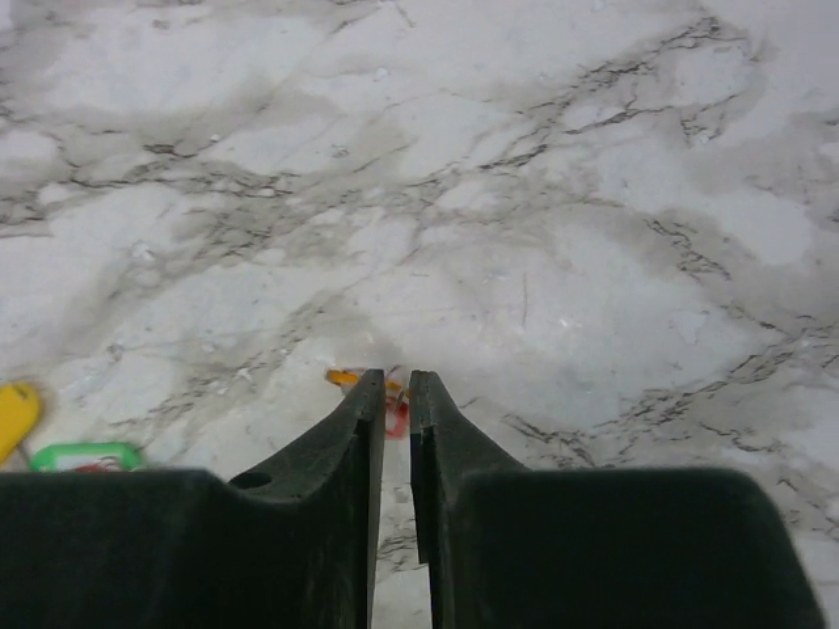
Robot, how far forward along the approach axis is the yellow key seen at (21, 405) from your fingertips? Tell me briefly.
Around 2.8 centimetres forward.

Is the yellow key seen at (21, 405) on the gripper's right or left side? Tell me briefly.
Left, I think.

